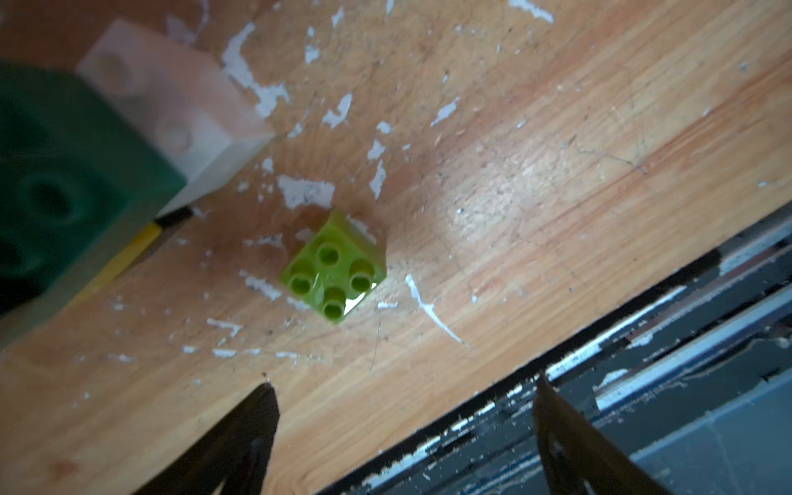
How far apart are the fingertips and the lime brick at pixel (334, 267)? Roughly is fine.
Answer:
0.05 m
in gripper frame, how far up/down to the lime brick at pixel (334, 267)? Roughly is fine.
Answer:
0.03 m up
